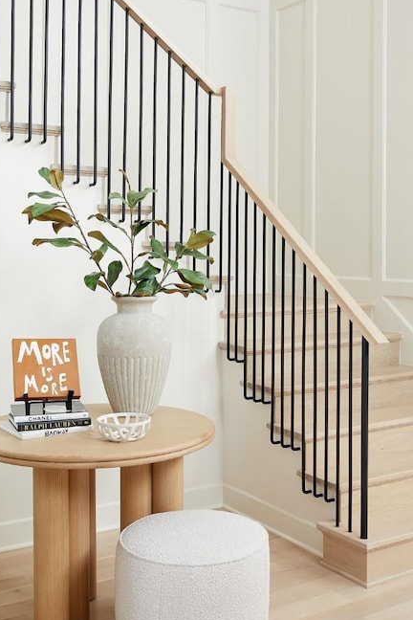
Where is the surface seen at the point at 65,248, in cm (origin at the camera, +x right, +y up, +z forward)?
(-62, 27, 348)

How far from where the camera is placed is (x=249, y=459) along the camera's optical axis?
12.5 feet

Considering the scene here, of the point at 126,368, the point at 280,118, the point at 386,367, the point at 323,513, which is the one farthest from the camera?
the point at 280,118

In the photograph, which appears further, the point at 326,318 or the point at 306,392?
the point at 306,392

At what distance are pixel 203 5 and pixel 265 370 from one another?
2.64m

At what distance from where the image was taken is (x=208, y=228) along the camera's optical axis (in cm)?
394

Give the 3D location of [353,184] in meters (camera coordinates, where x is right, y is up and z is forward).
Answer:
(0.91, 0.78, 4.83)

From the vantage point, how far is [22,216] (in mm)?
3362

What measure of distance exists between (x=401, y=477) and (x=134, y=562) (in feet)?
4.81

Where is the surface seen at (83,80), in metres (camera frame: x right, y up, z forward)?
(-0.73, 1.35, 4.59)

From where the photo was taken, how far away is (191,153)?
509 centimetres

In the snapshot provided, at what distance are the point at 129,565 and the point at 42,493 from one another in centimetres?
38

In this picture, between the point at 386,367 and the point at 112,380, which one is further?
the point at 386,367

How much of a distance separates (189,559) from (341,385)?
1.77 m

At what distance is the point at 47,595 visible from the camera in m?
2.57

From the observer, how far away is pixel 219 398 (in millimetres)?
3962

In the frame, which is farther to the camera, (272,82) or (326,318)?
(272,82)

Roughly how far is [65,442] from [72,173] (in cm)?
135

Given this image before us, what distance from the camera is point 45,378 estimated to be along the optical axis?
9.12 ft

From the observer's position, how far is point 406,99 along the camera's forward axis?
14.5ft

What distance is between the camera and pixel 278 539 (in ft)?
11.6

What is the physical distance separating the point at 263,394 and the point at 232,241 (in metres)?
1.56

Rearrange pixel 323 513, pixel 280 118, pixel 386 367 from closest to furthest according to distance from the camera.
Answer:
pixel 323 513, pixel 386 367, pixel 280 118
